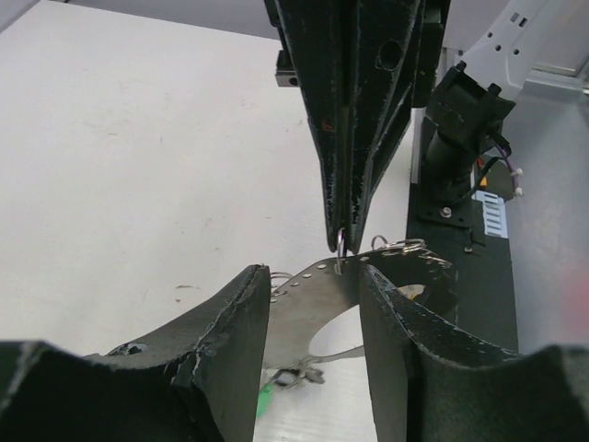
The estimated depth of the spot at (336, 241) from the camera is 172 mm.
The z-distance from the camera to the spot at (537, 201) is 513 mm.
Measured from the camera, the spot at (335, 394) is 373 mm away.
The spot at (490, 67) lies at roughly 400 mm from the camera.
Of the two, the spot at (380, 214) and the spot at (210, 46), the farther is the spot at (210, 46).
